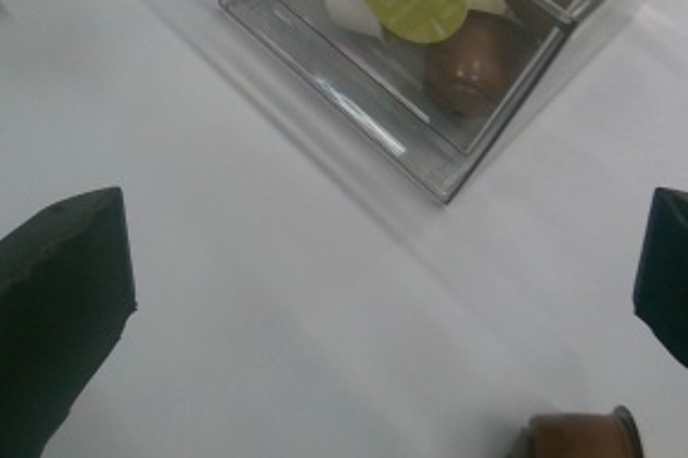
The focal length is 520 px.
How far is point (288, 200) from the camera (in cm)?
22.1
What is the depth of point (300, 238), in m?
0.213
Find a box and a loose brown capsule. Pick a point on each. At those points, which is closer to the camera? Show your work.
Box: pixel (357, 122), depth ≈ 24.3 cm
Loose brown capsule: pixel (577, 435), depth ≈ 15.6 cm
Comparison: 15.6 < 24.3
Answer: loose brown capsule
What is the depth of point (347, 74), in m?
0.255
